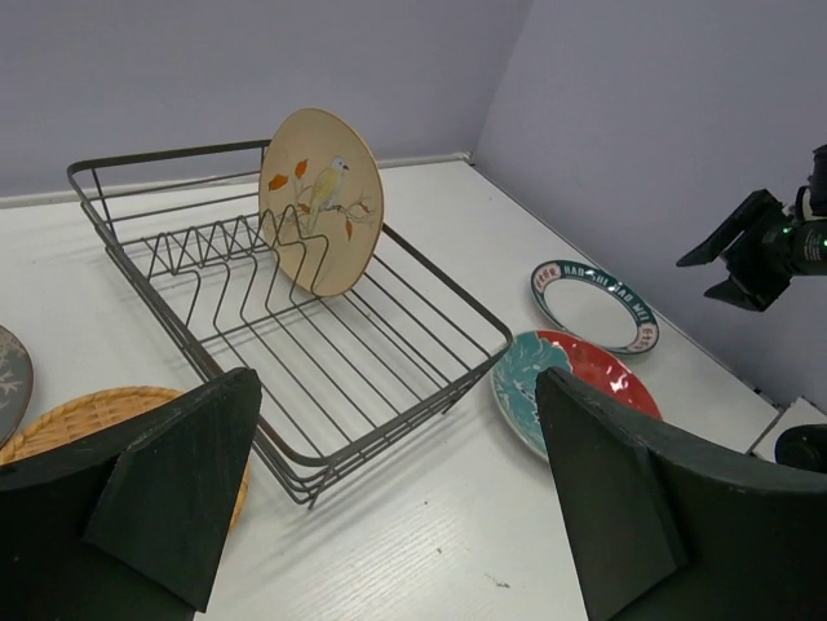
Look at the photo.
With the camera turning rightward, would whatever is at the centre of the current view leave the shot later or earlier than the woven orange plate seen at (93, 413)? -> later
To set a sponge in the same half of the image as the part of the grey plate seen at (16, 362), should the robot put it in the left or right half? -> left
